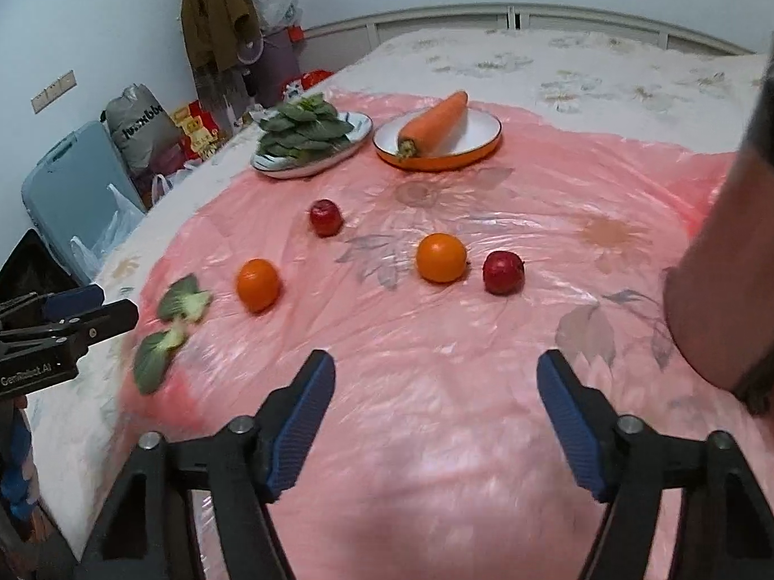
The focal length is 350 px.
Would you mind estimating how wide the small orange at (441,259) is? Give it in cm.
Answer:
3.9
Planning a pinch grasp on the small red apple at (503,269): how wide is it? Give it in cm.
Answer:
3.1
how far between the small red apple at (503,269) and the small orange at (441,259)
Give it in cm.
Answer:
4.9
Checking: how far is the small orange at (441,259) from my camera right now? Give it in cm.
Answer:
26.7
